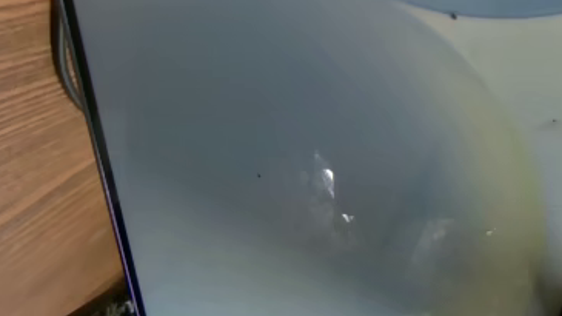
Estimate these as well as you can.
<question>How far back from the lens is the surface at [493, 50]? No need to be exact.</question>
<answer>0.06 m</answer>
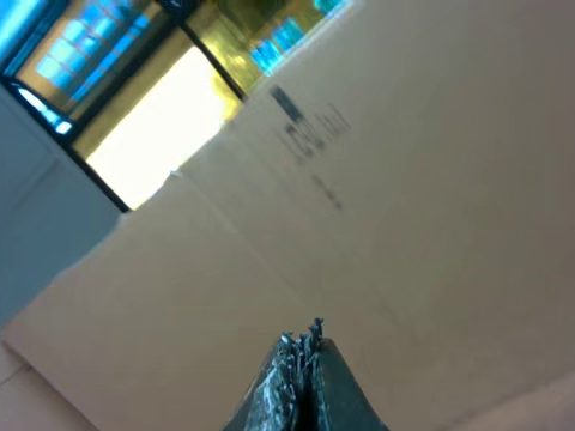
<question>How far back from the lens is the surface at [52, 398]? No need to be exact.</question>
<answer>1.07 m</answer>
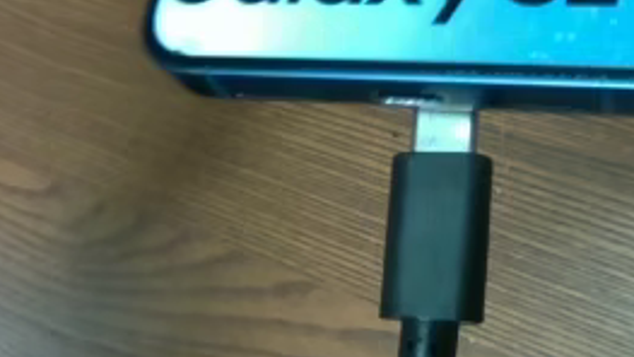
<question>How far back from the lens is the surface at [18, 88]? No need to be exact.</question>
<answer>0.49 m</answer>
